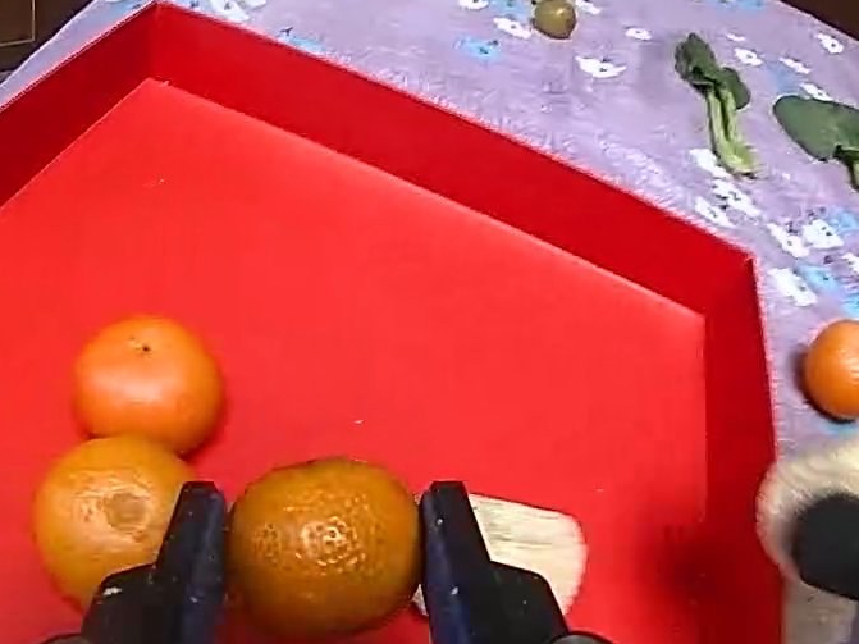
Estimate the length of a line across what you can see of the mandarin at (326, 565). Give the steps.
Real span ≈ 2.7 cm
Edges: (313, 460), (336, 636)
Apparent span = √((336 - 313)² + (636 - 460)²) = 177 px
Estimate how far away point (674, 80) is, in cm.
42.4
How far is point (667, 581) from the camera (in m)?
0.185
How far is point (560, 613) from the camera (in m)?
0.087
